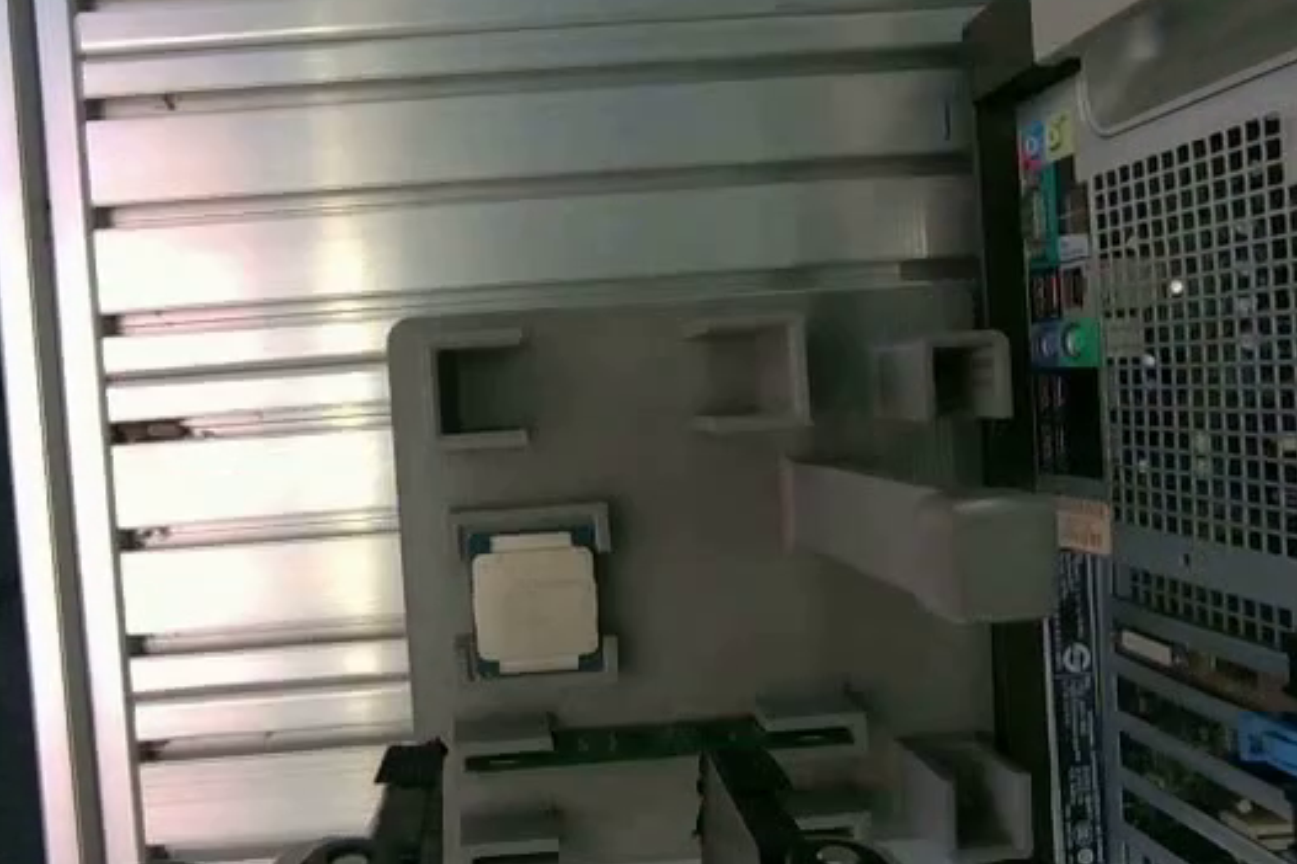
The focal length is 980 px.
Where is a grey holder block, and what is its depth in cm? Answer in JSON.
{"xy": [953, 372], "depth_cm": 34.2}
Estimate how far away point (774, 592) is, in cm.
35.9
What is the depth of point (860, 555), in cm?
29.1
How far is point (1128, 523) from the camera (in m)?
0.301
